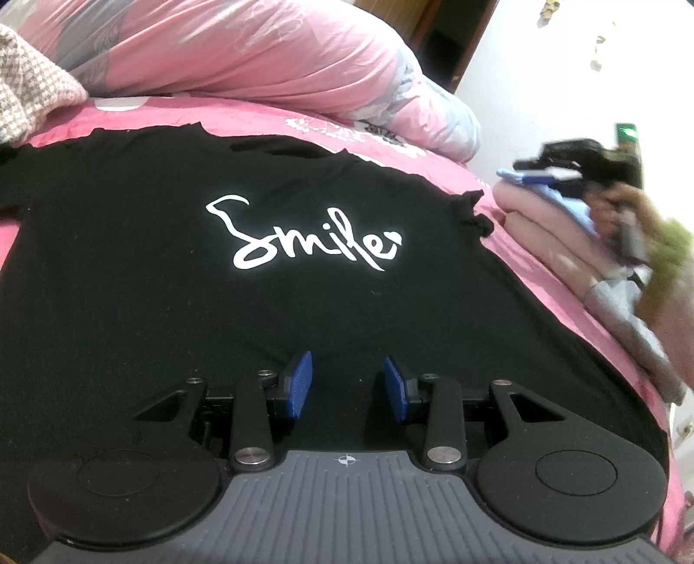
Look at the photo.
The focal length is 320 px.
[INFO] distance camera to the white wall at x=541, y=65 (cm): 119.7
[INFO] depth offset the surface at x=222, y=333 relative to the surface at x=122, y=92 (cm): -22.7
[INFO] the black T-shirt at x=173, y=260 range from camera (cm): 17.2
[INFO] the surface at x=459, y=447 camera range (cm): 6.6
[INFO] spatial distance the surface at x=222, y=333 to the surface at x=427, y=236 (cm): 23.6
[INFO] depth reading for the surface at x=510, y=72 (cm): 137.1
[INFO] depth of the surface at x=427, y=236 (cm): 32.3
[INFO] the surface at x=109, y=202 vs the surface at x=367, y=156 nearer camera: surface at x=109, y=202
